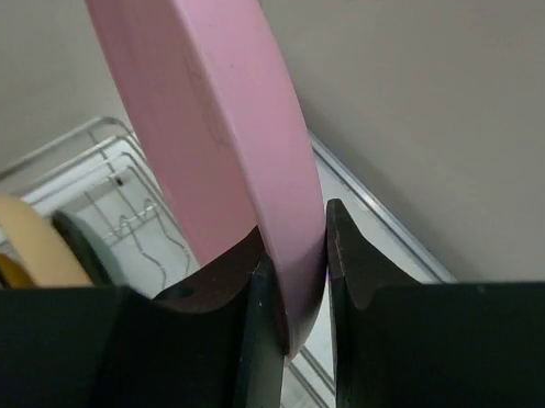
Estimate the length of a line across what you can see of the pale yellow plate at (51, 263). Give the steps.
Actual span ≈ 3.1 cm
Opposite edges: (20, 255), (55, 231)
Apparent span = √((55 − 20)² + (255 − 231)²) = 42 px
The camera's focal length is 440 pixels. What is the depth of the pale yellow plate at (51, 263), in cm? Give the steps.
Distance = focal length × actual span ÷ apparent span = 440 × 3.1 ÷ 42 = 32.5 cm
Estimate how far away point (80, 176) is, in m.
0.519
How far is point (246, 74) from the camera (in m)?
0.087
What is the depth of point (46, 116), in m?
0.444
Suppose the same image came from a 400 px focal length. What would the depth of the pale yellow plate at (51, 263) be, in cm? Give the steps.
Distance = focal length × actual span ÷ apparent span = 400 × 3.1 ÷ 42 = 29.5 cm
